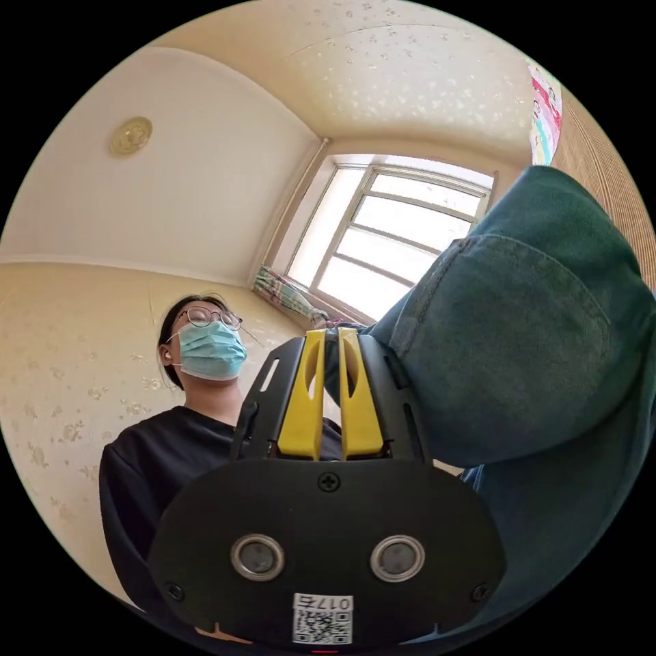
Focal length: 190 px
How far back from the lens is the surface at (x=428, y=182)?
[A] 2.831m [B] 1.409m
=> B
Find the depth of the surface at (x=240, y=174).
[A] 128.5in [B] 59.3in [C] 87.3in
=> B
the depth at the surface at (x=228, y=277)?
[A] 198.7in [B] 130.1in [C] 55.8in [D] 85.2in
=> D
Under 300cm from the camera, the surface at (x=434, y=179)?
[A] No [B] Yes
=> B
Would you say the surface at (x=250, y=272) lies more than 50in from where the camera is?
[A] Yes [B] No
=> A
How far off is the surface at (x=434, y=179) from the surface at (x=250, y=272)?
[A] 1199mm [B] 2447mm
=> B
